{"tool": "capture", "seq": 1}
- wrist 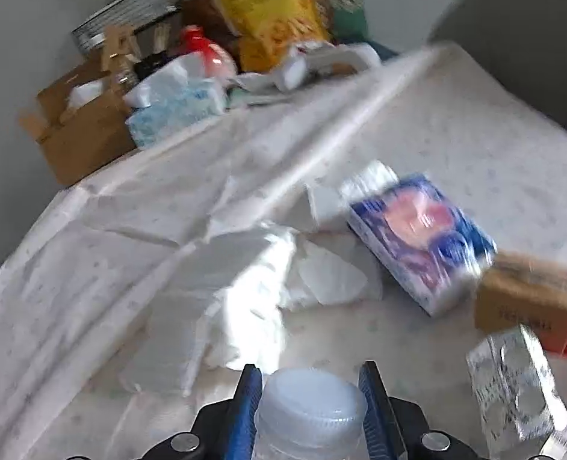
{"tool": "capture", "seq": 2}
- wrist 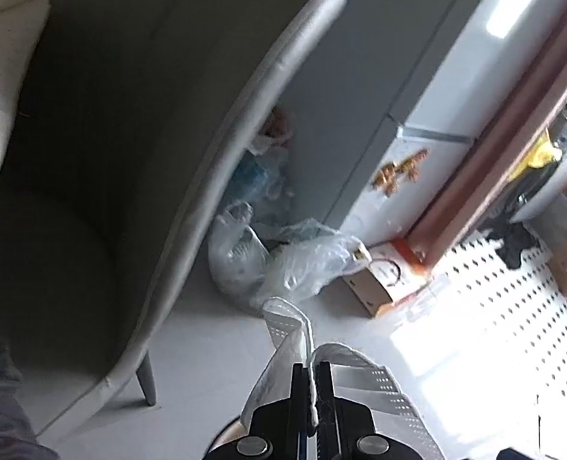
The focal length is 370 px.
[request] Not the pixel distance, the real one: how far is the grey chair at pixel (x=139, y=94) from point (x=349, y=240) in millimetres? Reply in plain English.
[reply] Looks like 631 mm.
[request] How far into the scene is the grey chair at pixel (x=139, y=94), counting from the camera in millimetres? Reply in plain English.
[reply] The depth is 369 mm.
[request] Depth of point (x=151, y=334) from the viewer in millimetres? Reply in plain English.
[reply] It's roughly 351 mm from the lens.
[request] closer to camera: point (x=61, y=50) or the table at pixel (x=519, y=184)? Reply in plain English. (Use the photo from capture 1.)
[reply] It's the table at pixel (x=519, y=184).
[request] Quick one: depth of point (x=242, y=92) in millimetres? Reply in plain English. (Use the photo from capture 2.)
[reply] Maybe 222 mm.
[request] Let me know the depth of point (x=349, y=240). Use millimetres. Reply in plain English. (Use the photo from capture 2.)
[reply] It's roughly 885 mm from the lens.
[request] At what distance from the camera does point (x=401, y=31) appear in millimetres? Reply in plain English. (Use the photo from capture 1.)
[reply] I'd estimate 873 mm.
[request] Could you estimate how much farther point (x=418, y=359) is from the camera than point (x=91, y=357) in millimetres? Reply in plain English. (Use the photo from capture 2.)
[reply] About 728 mm.
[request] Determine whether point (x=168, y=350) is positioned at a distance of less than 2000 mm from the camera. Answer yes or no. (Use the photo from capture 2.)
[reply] Yes
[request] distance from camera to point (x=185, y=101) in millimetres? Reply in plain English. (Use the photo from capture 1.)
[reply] 494 mm from the camera.
